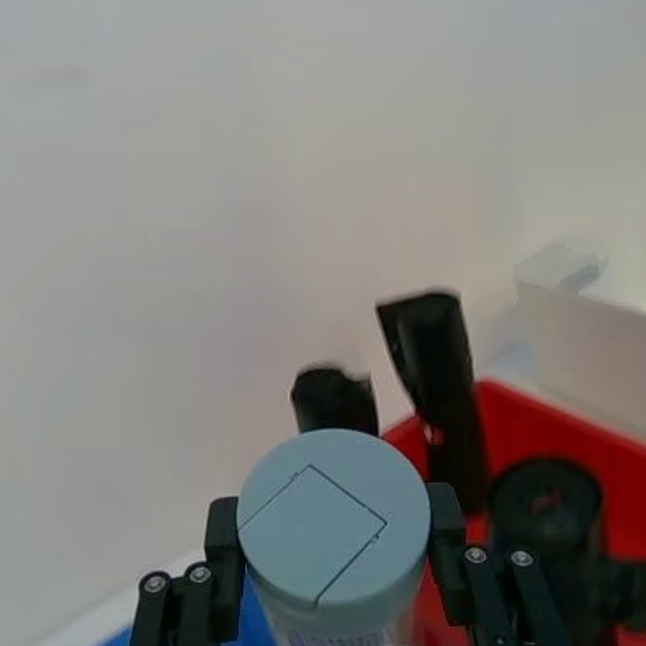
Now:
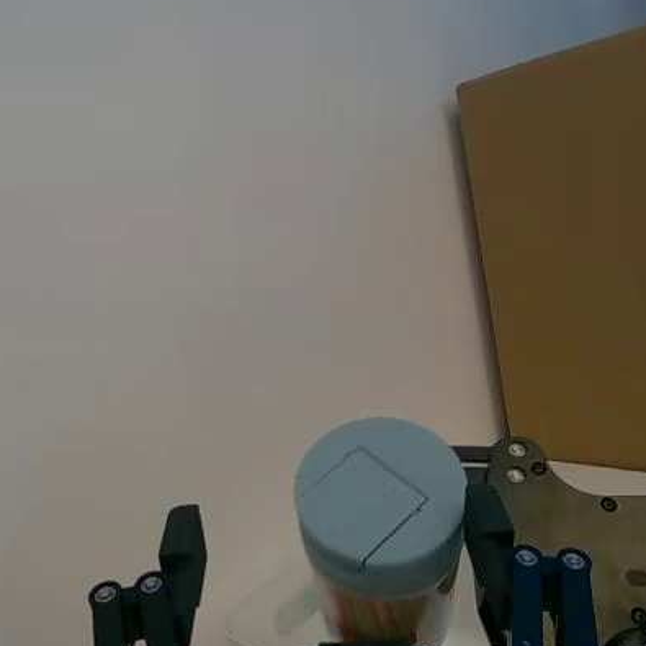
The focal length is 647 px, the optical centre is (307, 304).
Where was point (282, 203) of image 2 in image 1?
out of view
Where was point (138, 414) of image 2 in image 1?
[442, 77]
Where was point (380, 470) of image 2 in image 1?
moved
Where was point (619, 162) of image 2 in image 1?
out of view
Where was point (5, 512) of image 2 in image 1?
[337, 148]
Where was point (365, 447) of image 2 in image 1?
moved
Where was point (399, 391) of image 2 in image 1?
out of view
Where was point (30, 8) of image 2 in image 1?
out of view
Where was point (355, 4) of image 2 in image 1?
out of view
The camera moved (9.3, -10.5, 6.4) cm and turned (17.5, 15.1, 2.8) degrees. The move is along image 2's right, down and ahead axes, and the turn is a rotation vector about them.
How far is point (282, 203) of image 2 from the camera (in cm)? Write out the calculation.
Same point in image 1: out of view, so can't triangulate
Estimated depth: about 62.4 cm
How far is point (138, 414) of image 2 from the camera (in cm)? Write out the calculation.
Same point in image 1: (442, 77)
Lens distortion: small
Corrected for the turn = (442, 77) rotated by (-17.5, -15.1, -2.8) degrees = (260, 284)
Parallax in y = 284 - 414 = -130 px
Pixels from centre = 284 - 304 = -20 px
Depth = (focal length * move down - pixels from centre * move ahead) / parallax = (647 * (-10.5) - (-20) * 6.4) / (-130) = (-6793.5 - (-128)) / (-130) = -6665.5 / (-130) = 51.3 cm
